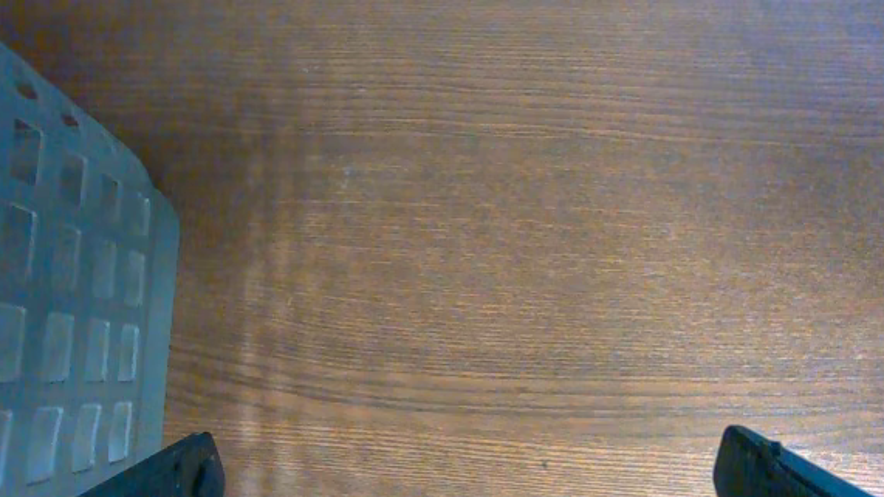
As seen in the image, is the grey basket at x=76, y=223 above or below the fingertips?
above
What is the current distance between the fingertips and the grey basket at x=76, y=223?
218 mm
